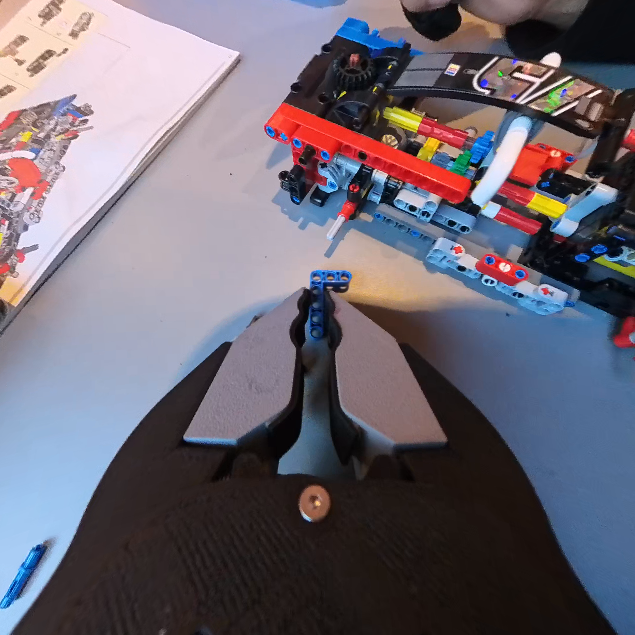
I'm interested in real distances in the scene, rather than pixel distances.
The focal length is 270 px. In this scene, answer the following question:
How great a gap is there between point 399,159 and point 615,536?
20.0 cm

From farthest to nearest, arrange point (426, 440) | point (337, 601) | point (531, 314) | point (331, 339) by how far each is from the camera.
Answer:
point (531, 314) > point (331, 339) > point (426, 440) > point (337, 601)

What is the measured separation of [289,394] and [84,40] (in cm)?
34.2

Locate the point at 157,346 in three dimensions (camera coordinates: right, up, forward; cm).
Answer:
(-9.3, -1.7, 15.4)

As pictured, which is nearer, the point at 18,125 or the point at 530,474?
the point at 530,474

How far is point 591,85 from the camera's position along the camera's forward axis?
4.00 inches

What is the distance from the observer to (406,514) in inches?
1.91

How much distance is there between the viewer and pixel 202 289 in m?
0.162

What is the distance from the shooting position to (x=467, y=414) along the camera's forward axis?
2.78 inches

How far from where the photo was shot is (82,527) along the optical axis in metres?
0.050

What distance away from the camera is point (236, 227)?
17.3cm

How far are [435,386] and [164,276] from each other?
163 mm

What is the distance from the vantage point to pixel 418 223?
155 millimetres

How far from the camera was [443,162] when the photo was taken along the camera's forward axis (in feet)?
0.480

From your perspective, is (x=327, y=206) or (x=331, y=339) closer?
(x=331, y=339)

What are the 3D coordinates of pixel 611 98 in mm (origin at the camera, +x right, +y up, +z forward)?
(111, 83, 101)

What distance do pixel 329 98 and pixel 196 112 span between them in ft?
0.403
